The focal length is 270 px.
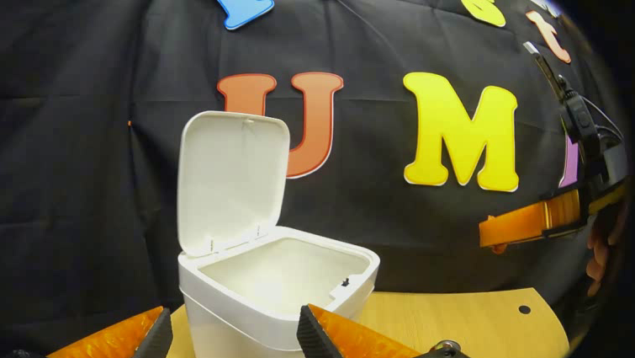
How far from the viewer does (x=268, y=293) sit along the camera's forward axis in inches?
15.50

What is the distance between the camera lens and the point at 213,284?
8.58 inches

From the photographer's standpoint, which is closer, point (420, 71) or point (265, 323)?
point (265, 323)

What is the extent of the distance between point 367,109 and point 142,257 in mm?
771

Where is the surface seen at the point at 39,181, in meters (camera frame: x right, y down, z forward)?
(-0.629, -0.014, 0.371)

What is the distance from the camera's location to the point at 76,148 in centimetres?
45.6

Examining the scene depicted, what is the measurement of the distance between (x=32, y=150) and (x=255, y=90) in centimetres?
57.3

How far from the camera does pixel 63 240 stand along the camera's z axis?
1.407ft

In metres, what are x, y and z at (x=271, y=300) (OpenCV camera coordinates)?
(-0.066, 0.225, 0.397)

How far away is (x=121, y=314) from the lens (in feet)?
1.859

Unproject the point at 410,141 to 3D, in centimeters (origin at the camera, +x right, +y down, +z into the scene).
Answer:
(21.6, -9.9, 58.9)

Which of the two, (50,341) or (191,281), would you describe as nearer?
(191,281)

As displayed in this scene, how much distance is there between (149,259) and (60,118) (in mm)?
530

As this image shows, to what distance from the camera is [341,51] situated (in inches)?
23.64

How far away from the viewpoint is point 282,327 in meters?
0.181

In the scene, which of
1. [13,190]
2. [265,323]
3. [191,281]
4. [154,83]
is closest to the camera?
[265,323]

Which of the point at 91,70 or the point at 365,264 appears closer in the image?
the point at 365,264

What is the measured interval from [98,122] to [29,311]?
2.108 ft

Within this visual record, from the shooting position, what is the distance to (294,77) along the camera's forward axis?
0.605m

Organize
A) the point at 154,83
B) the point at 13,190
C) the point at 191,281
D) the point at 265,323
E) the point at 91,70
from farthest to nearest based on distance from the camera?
the point at 154,83 → the point at 91,70 → the point at 13,190 → the point at 191,281 → the point at 265,323

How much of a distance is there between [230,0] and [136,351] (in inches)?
33.71

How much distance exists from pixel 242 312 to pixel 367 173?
1.545ft

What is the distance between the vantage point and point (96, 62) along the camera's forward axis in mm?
460
